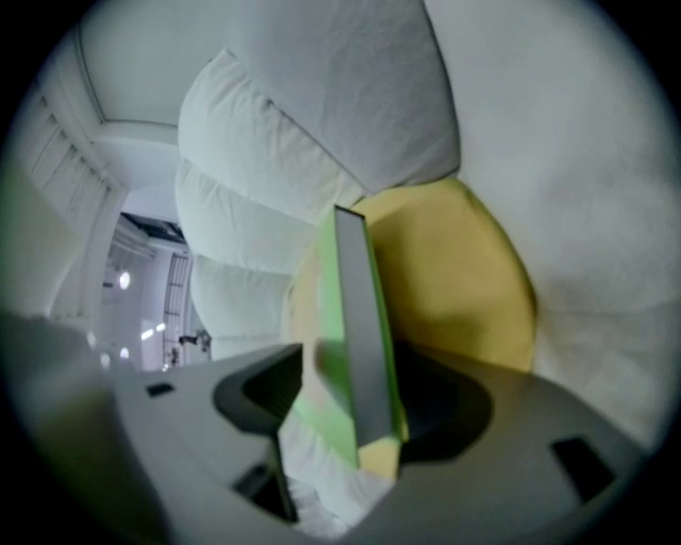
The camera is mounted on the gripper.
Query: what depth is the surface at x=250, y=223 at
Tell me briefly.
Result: Looks like 24.0 centimeters.
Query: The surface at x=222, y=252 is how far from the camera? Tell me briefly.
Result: Estimated at 27.7 centimeters.
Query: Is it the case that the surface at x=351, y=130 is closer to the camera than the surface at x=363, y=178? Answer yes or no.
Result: Yes.
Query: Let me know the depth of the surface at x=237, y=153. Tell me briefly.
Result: Close to 15.8 centimeters.
